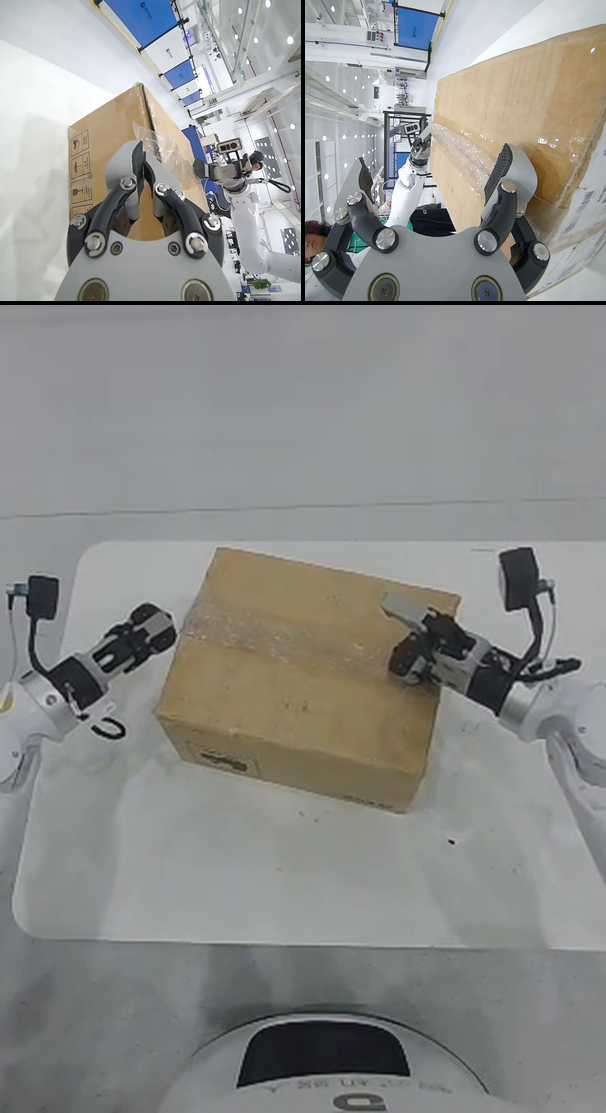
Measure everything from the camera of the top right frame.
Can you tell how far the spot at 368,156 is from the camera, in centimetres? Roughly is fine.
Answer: Roughly 602 cm.
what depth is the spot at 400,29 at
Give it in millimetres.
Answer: I'd estimate 3104 mm.
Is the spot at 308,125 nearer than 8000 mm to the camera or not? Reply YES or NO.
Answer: YES.
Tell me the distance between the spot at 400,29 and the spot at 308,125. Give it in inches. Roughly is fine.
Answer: Best guess: 147 in.
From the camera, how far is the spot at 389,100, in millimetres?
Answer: The depth is 5337 mm.
